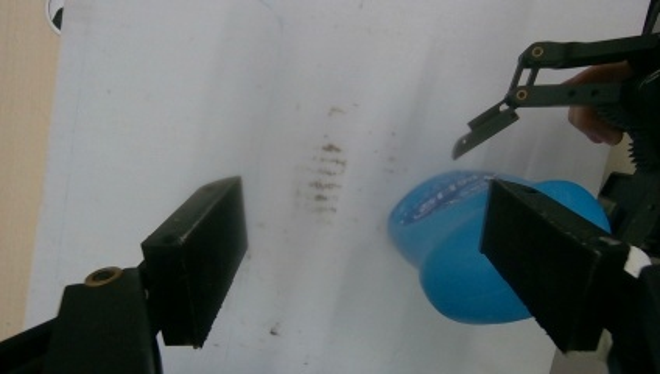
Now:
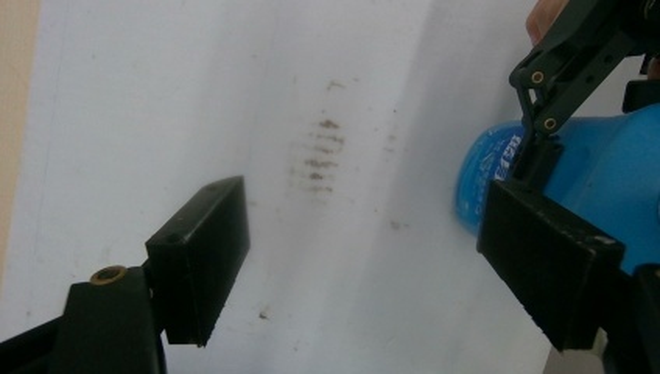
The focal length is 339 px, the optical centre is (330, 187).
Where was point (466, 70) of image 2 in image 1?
[460, 93]
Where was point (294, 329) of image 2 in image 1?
[304, 344]
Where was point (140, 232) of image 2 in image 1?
hidden
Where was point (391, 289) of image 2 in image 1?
[395, 303]
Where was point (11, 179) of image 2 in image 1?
[34, 208]
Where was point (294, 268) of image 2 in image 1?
[302, 286]
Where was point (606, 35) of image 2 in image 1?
moved
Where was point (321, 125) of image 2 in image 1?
[324, 149]
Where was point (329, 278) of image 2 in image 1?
[335, 294]
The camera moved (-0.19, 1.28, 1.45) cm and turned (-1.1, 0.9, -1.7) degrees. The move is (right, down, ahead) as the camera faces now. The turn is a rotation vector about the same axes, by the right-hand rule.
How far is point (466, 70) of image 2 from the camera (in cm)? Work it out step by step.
In image 1: (460, 93)
Lens distortion: small
Without the rotation = (460, 93) rotated by (1.1, -0.9, 1.7) degrees = (457, 90)
Disparity in y = 90 - 70 = 20 px
Pixels from centre = 90 - 187 = -97 px
Depth = (focal length * move down - pixels from centre * move ahead) / disparity = (339 * 1.28 - (-97) * 1.45) / 20 = (433.92 - (-140.65)) / 20 = 574.57 / 20 = 28.7 cm
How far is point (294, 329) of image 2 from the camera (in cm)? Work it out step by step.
In image 1: (304, 344)
Lens distortion: small
Without the rotation = (304, 344) rotated by (1.1, -0.9, 1.7) degrees = (294, 335)
Disparity in y = 335 - 329 = 6 px, too small to triangulate
Depth by eye ≈ 30.3 cm
